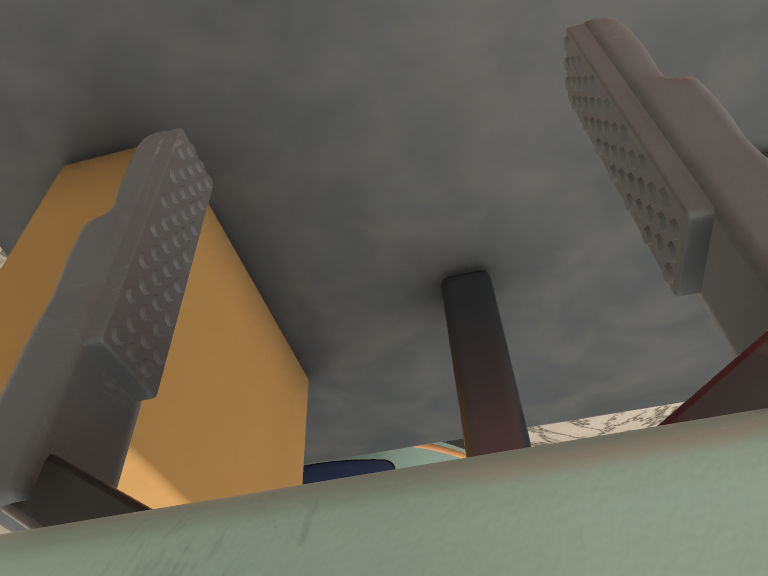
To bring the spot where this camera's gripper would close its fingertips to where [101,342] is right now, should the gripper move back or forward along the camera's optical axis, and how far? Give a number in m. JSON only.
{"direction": "back", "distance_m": 0.042}

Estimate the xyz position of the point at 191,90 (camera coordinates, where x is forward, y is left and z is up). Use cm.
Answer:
(27.1, 8.6, 8.9)

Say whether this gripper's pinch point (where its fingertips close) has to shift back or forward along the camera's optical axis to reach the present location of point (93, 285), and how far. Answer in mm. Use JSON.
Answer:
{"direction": "back", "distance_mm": 34}

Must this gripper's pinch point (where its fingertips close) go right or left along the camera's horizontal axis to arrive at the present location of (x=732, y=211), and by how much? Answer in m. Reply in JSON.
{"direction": "right", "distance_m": 0.044}

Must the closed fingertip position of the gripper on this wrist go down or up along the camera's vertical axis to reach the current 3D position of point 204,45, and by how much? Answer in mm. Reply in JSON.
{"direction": "up", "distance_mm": 66}

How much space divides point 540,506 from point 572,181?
0.297 meters

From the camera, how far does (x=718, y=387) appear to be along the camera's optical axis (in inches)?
2.40

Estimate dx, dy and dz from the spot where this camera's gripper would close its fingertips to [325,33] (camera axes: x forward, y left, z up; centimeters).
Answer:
(12.6, 2.3, 7.0)

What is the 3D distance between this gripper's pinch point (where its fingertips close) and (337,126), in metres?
0.163

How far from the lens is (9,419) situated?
0.079 meters

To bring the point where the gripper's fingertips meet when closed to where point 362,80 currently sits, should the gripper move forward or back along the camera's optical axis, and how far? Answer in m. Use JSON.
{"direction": "forward", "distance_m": 0.141}

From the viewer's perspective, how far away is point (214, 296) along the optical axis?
295 millimetres

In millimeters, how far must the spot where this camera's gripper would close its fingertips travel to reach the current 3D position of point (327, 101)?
157

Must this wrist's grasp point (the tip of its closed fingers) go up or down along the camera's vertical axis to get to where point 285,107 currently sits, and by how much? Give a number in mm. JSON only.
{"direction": "up", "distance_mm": 46}

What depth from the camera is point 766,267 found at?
2.61 inches

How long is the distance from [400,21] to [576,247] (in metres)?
0.165

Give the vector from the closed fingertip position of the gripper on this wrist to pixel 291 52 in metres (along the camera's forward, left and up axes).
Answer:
(0.131, 0.038, 0.064)

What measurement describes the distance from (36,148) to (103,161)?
35 millimetres

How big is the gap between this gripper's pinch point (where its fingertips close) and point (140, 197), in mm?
51

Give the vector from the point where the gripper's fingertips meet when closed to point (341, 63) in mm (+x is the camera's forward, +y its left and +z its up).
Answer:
(135, 17, 61)
